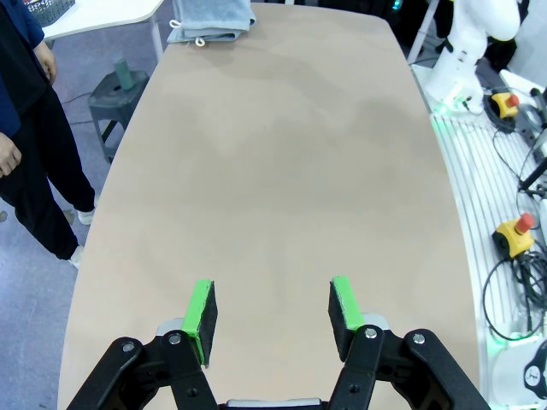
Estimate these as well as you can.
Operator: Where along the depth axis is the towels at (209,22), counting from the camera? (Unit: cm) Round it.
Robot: 64
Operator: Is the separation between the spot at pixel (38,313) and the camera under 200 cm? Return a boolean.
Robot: true
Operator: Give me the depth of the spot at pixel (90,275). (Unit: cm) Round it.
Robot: 39
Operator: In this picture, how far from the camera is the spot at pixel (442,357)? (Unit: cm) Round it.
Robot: 8
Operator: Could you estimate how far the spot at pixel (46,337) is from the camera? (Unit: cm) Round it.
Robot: 109
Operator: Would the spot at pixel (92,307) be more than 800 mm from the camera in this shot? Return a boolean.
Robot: false
